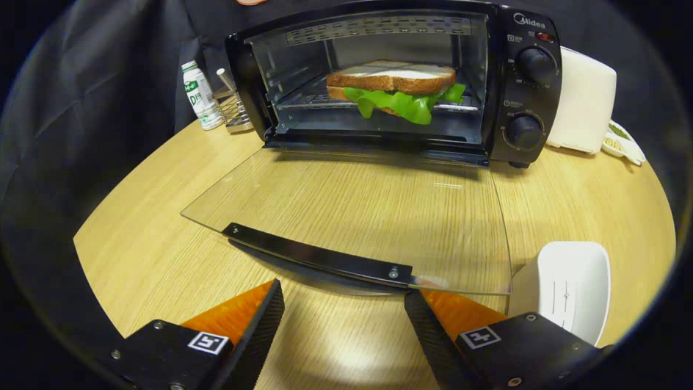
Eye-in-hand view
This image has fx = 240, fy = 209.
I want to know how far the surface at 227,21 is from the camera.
Approx. 57.8 centimetres
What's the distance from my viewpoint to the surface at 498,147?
Approx. 19.4 centimetres
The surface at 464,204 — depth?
Approx. 20.3 centimetres
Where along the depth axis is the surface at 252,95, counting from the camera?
Approx. 25.0 centimetres
